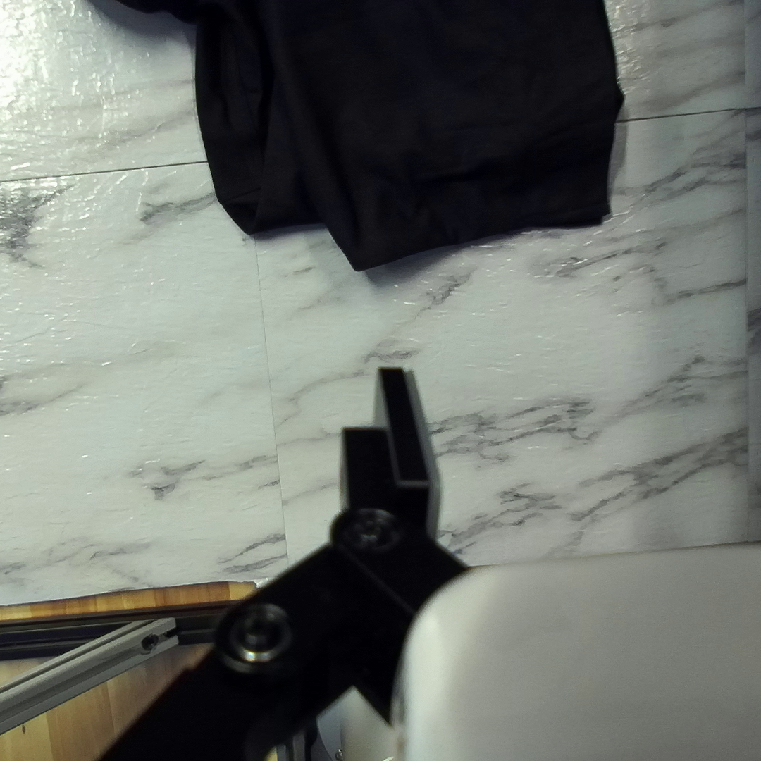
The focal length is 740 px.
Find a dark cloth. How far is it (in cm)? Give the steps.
Location: (405, 115)
Edges: (202, 134), (612, 134)
Span in the image = 612 - 202 = 410 px
Physical span ≈ 24.7 cm
Distance from the camera = focal length × physical span / span in the image = 740 × 24.7 / 410 = 44.6 cm
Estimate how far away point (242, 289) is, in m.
0.47
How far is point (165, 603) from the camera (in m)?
0.50
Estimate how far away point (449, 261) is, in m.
0.47
